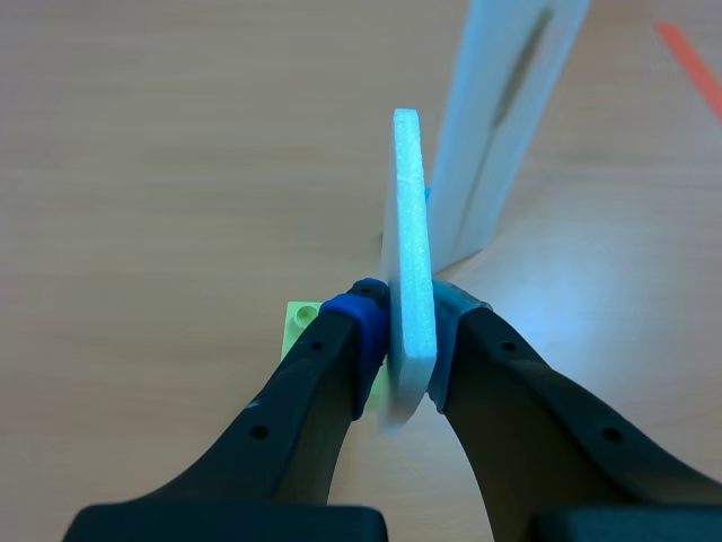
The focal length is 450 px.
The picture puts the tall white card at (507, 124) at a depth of 148 mm.
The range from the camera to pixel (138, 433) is 181 mm.
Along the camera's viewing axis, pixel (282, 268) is 224 mm out.
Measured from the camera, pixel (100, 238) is 228 mm away.
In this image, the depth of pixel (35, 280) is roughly 214 mm.
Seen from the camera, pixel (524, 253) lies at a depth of 237 mm.
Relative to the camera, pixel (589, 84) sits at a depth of 320 mm.
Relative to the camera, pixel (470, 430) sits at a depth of 98 mm.
